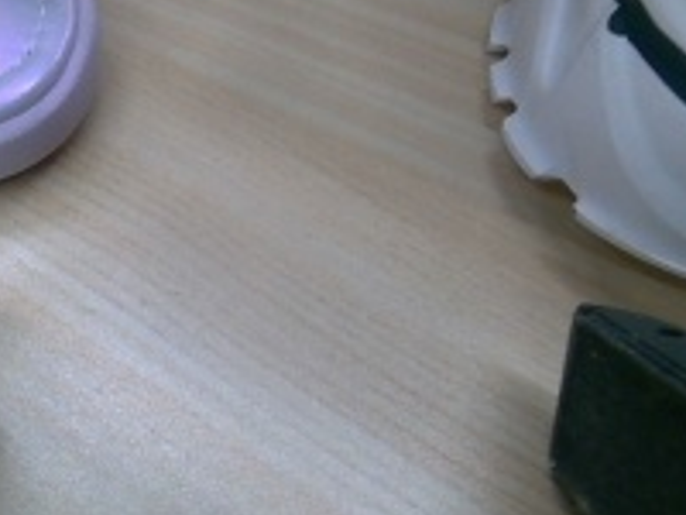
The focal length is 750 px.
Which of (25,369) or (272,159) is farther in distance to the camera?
(272,159)

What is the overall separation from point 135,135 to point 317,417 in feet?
0.191

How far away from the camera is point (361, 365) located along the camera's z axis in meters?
0.111

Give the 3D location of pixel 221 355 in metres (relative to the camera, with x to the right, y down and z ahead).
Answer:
(-0.018, 0.014, 0.108)

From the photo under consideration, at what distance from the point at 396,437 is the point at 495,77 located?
68 millimetres

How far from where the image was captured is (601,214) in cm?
11.7

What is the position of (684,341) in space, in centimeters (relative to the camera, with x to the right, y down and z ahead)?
(3.4, 0.9, 8.5)

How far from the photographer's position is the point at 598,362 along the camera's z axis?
8.6 cm

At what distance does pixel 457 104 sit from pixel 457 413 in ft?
0.191

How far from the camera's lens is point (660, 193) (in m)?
0.110

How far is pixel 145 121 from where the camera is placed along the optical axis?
0.128m

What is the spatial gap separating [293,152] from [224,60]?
0.025m

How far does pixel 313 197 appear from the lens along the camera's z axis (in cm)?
12.5

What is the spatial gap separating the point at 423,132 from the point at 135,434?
0.237ft

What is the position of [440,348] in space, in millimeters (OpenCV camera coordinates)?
(14, 13, 114)

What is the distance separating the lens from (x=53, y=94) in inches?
4.49

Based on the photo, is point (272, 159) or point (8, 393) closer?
point (8, 393)

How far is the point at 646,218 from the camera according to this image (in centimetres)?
11.2

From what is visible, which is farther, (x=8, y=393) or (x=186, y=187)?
(x=186, y=187)

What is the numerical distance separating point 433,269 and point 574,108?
0.030 metres

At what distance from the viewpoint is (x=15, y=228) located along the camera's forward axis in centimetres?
11.3
